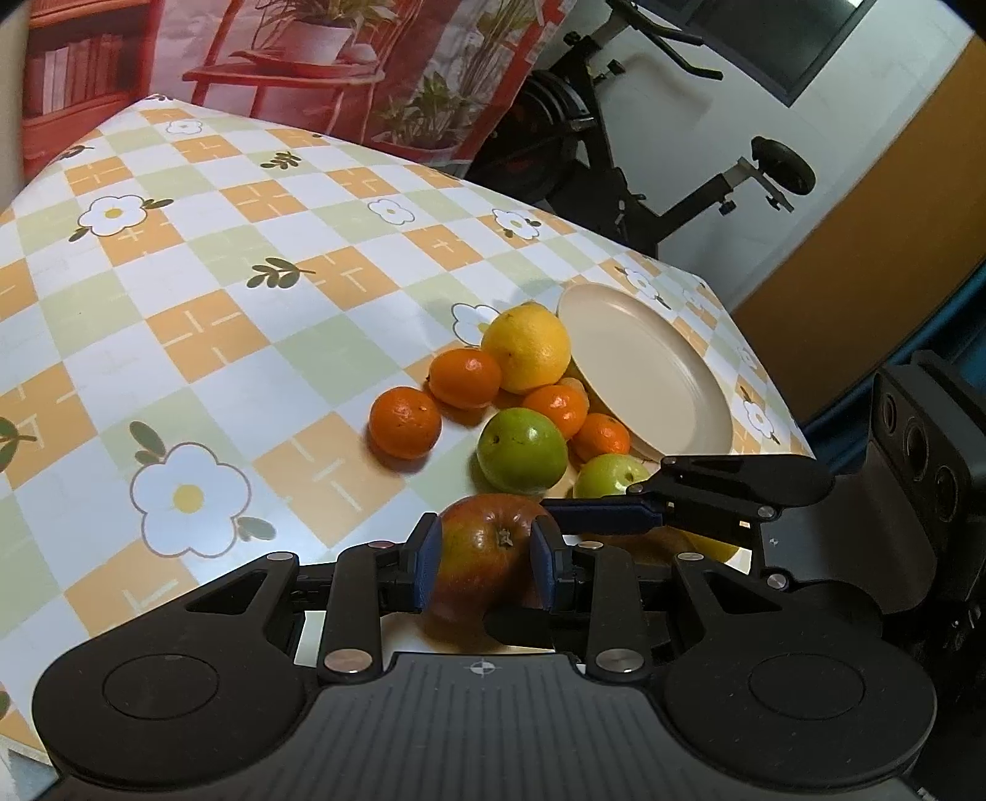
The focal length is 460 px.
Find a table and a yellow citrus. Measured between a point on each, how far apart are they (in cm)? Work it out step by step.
Table: at (185, 333), depth ≈ 21.0 cm
Yellow citrus: at (527, 349), depth ≈ 26.5 cm
Offset in the image plane ≈ 18.7 cm
Depth offset = 26.5 - 21.0 = 5.5 cm
Straight-line distance = √(offset in the image plane² + depth offset²) = √(18.7² + 5.5²) = 19.5 cm
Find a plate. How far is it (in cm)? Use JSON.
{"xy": [647, 370], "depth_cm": 39.6}
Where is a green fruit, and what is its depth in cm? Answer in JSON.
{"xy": [522, 453], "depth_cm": 22.5}
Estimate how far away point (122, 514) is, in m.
0.147
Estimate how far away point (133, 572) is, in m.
0.138
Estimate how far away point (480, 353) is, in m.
0.260
